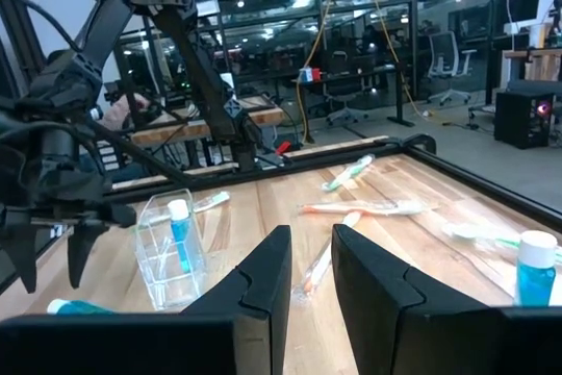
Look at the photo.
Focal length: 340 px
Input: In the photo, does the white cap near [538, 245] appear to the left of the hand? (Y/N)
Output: N.
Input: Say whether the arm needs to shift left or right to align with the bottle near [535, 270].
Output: Right.
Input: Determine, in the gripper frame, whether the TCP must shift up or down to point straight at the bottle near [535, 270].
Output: Down.
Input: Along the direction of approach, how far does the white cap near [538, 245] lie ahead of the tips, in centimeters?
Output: 11.7 centimeters.
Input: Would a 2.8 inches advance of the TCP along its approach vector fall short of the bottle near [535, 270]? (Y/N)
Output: Y.
